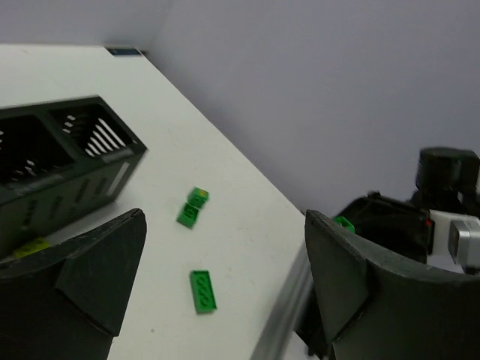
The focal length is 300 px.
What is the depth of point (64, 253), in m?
0.09
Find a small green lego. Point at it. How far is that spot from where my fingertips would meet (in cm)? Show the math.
Where the fingertips would meet: at (223, 216), depth ≈ 14.9 cm
Small green lego: at (204, 299), depth ≈ 45.4 cm
Forward = object depth - fingertip depth = 45.4 - 14.9 = 30.5 cm
Right of the fingertips ≈ -4.1 cm
Down from the fingertips ≈ 16.4 cm
Straight-line distance = sqrt(forward^2 + right^2 + down^2) = sqrt(30.5^2 + (-4.1)^2 + 16.4^2) = 34.9 cm
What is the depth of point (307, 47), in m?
0.70
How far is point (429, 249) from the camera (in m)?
0.37
